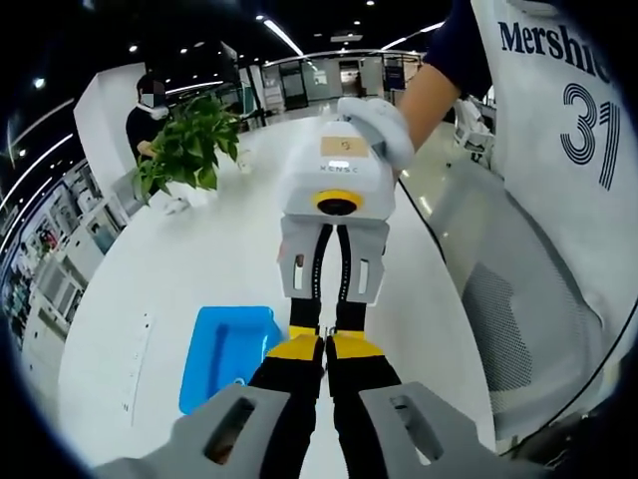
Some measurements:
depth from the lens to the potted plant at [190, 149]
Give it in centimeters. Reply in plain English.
42.9 cm from the camera.
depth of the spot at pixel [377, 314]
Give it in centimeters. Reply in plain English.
28.5 cm from the camera.
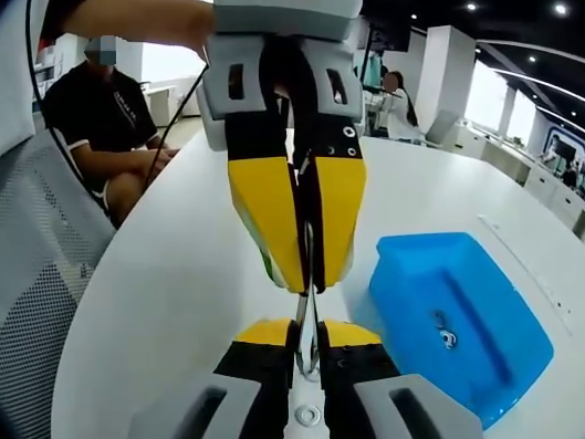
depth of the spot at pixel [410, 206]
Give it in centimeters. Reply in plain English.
34.0 cm from the camera.
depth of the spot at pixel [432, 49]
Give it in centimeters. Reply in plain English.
276.8 cm from the camera.
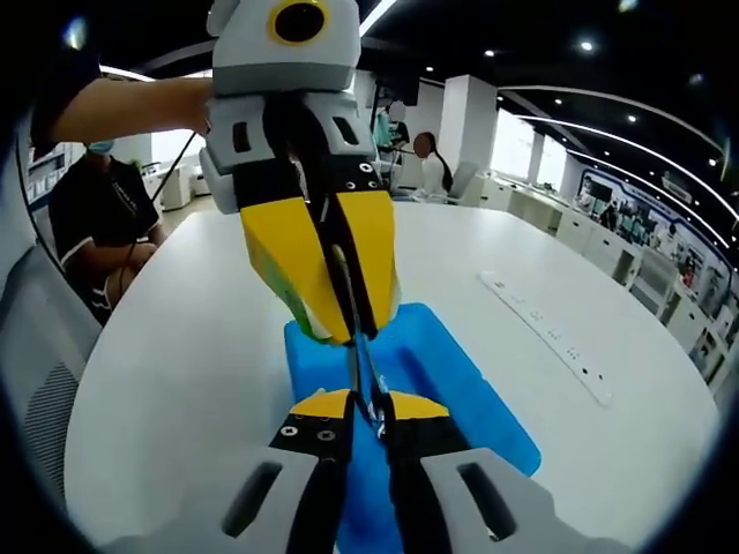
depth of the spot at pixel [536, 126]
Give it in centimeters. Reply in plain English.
373.7 cm from the camera.
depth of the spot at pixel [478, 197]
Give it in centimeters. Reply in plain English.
329.7 cm from the camera.
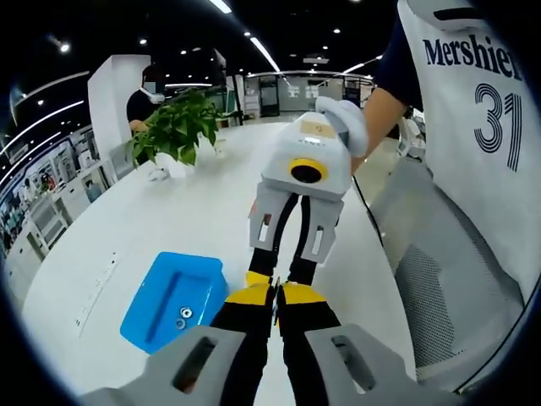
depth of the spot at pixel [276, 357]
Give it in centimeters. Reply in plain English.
16.2 cm from the camera.
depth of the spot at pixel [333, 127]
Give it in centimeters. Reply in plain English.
12.4 cm from the camera.
